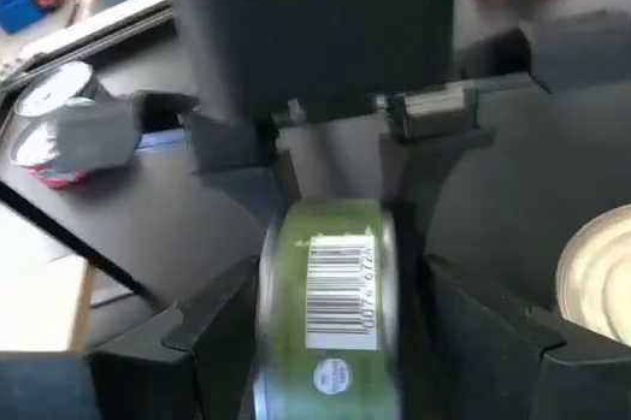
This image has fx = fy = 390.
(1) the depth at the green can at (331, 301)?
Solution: 9.3cm
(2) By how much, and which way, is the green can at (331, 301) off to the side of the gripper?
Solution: 0.5cm to the left
